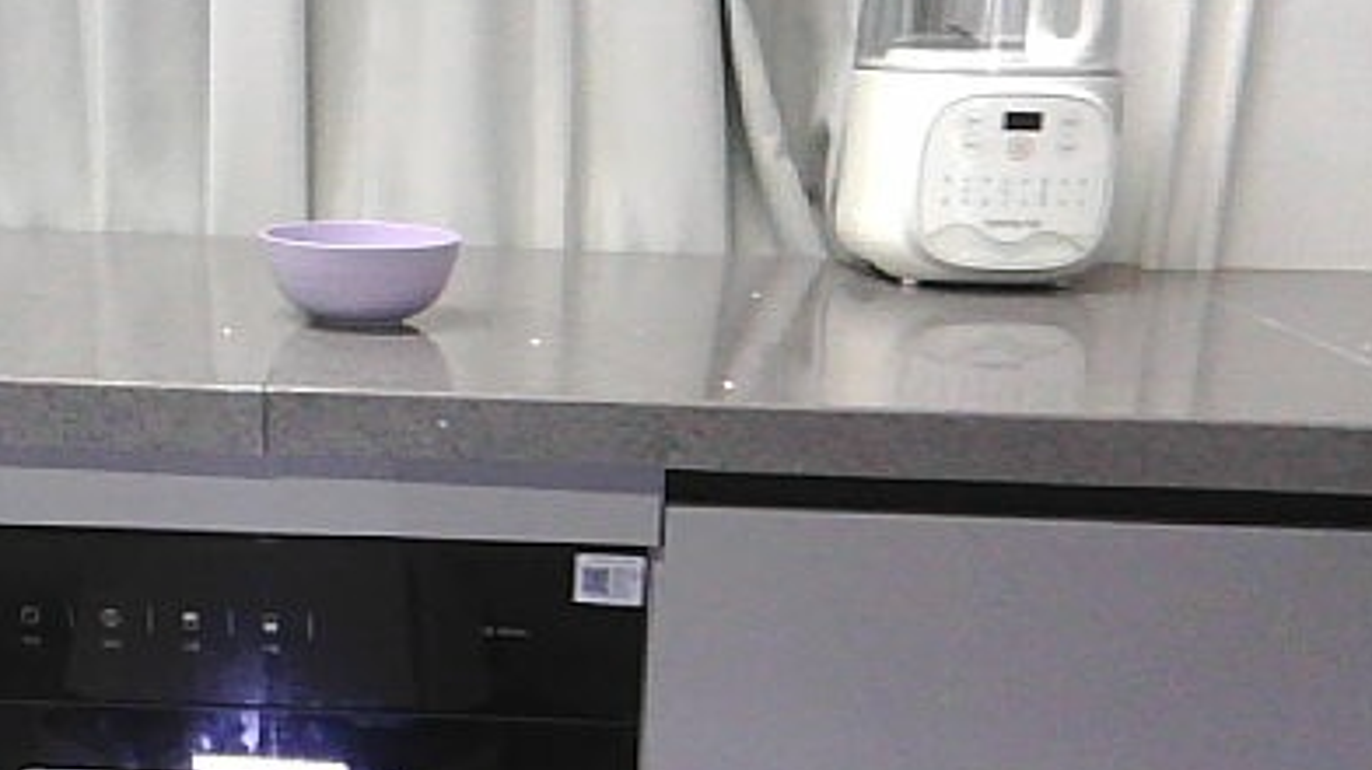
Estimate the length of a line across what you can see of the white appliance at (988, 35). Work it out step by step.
Actual size ≈ 21.9 cm
Opposite edges: (861, 28), (1116, 43)
Size in the image = √((1116 − 861)² + (43 − 28)²) = 255 px
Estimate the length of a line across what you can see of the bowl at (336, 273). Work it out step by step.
Actual size ≈ 11.4 cm
Opposite edges: (274, 273), (449, 273)
Size in the image = 449 − 274 = 175 px
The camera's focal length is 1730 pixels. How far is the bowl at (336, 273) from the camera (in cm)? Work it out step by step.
Depth = focal length × actual size / size in the image = 1730 × 11.4 / 175 = 112.7 cm
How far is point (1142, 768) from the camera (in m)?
1.03
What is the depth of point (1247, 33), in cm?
149.1
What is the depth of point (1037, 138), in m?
1.33
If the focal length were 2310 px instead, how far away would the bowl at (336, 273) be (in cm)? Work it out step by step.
Depth = focal length × actual size / size in the image = 2310 × 11.4 / 175 = 150.5 cm
